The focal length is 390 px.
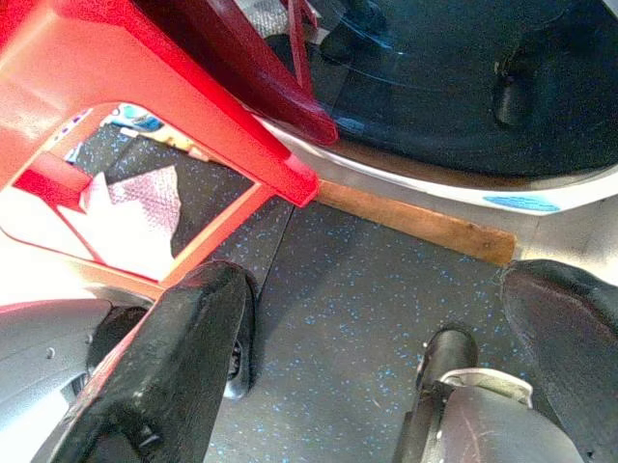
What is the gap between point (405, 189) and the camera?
0.722 m

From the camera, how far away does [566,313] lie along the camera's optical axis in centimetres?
7.5

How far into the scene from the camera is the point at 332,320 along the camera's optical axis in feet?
2.063

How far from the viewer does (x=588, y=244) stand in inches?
26.95

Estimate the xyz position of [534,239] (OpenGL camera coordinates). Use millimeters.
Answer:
(415, -24, -720)

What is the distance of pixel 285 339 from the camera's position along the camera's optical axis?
2.115 ft

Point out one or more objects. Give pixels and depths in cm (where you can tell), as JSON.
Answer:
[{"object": "red stool", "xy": [145, 88], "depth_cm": 32.6}, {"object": "dark door", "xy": [463, 88]}]

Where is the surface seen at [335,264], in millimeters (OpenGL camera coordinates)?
(42, -62, -640)

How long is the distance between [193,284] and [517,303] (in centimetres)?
7.6

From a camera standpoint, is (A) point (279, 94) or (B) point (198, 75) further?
(A) point (279, 94)

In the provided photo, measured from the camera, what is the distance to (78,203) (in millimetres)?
785

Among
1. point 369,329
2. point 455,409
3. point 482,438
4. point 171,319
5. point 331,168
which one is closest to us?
point 171,319

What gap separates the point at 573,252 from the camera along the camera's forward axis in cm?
69.6

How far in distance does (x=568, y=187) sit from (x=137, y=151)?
28.34 inches

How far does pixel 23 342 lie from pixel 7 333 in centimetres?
1.1

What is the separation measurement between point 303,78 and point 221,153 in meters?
0.168

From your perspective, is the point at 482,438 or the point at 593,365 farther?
the point at 482,438

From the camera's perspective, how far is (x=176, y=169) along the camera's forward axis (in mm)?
743
